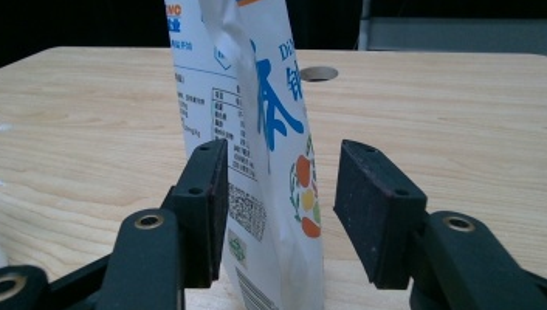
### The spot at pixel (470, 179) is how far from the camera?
Around 23.4 centimetres.

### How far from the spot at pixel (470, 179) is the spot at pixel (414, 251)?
Around 19.0 centimetres.

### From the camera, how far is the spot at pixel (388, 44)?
Around 154.5 centimetres.

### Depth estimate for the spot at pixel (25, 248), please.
Around 21.2 centimetres.

